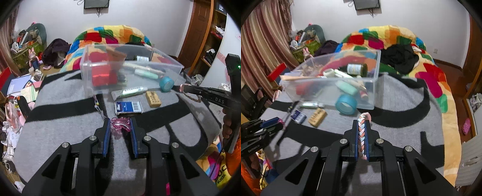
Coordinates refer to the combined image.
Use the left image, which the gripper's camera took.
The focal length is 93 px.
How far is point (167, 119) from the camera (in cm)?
16.2
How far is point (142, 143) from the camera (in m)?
0.072
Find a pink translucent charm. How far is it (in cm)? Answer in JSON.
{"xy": [120, 124], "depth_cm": 12.1}
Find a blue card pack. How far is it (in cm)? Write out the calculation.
Position in the image: (128, 107)
Endpoints: (114, 108), (141, 106)
Size in the image = √((141 − 114)² + (108 − 106)²) = 27 px
True size ≈ 5.0 cm
Depth = focal length × true size ÷ size in the image = 93 × 5.0 ÷ 27 = 17.2 cm
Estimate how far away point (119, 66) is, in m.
0.162
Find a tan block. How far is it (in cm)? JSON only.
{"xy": [153, 98], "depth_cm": 18.7}
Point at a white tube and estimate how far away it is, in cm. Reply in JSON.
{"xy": [129, 91], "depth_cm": 19.7}
